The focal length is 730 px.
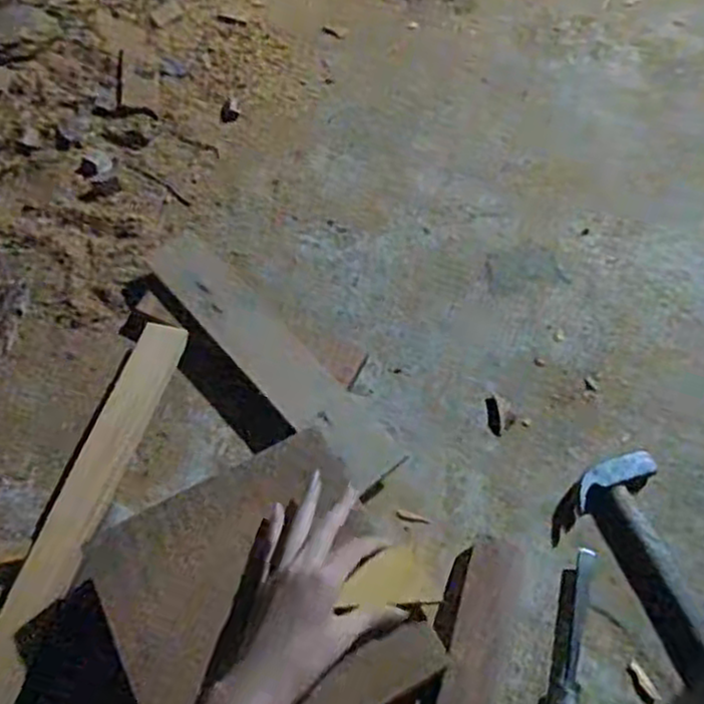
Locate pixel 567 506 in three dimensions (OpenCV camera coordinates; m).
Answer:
(0.206, 0.150, 0.712)

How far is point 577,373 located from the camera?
80.4cm

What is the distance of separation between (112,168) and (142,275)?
0.611 ft

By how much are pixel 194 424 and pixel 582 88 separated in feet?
2.35

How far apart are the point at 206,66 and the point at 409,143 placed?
1.058ft

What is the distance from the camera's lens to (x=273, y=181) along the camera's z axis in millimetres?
962

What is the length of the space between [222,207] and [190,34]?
1.079 feet

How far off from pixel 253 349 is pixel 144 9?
0.62 m

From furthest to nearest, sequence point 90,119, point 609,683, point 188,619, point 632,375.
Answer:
point 90,119 > point 632,375 > point 609,683 > point 188,619

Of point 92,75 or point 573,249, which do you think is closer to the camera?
point 573,249

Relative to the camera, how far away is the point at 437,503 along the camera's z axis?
28.37 inches

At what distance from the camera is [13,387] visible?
78.9 cm

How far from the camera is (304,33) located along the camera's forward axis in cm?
110.3

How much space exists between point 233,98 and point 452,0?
1.264 ft

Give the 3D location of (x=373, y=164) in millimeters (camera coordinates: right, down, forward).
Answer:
(26, -244, 969)

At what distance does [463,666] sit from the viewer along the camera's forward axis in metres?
0.61

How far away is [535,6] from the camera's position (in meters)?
1.14

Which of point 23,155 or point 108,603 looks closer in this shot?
point 108,603

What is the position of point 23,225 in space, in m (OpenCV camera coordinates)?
(-0.401, -0.154, 0.876)

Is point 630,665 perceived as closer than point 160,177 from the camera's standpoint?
Yes

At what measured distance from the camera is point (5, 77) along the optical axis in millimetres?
1002

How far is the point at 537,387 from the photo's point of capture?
0.80 meters

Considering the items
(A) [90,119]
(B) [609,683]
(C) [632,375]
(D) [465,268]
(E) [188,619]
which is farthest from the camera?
(A) [90,119]
